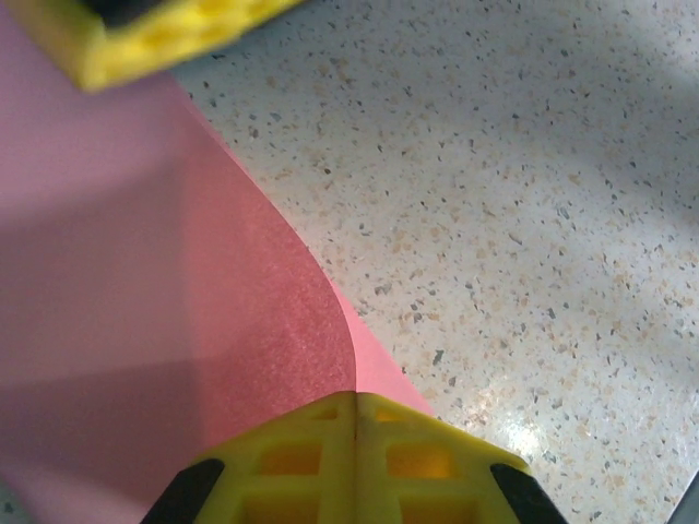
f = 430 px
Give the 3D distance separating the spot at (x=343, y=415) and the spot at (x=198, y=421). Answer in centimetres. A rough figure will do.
6cm
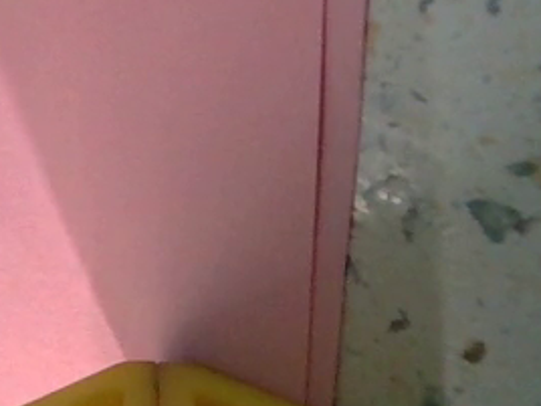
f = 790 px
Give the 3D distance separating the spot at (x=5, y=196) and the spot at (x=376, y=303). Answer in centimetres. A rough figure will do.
6cm
